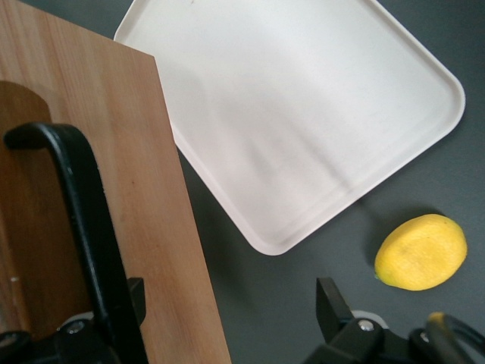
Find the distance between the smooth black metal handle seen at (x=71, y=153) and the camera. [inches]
4.2
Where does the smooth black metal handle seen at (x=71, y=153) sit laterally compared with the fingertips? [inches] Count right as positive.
-2.1
